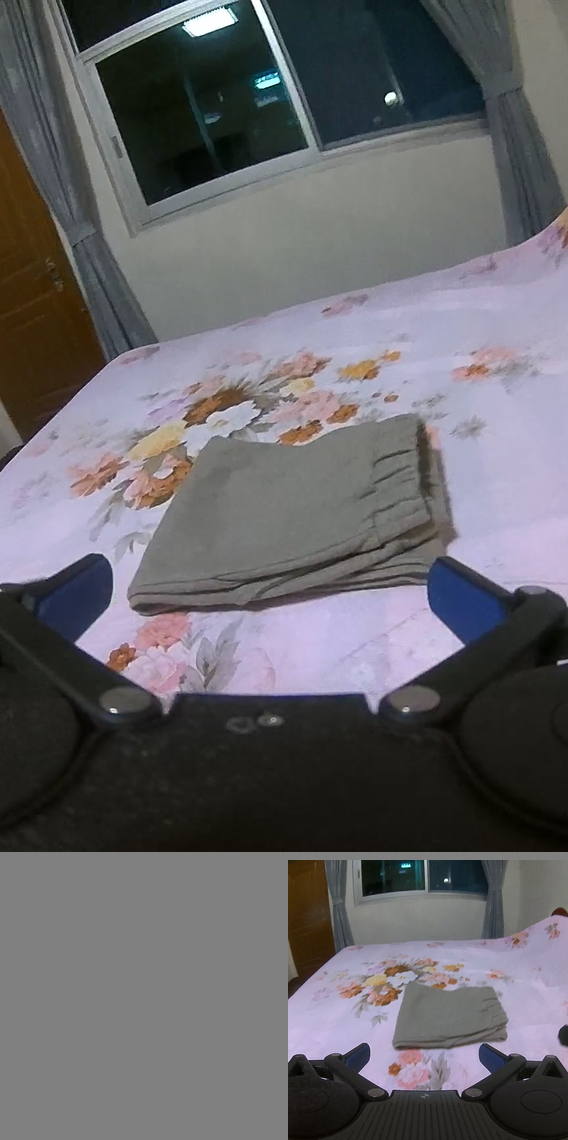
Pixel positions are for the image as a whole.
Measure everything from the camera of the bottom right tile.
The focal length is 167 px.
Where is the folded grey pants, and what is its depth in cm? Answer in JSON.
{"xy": [448, 1019], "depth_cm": 42.9}
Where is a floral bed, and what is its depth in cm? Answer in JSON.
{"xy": [314, 1029], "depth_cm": 44.8}
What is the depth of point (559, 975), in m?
0.564
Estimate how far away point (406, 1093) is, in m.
0.062
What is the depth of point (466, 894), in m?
1.657
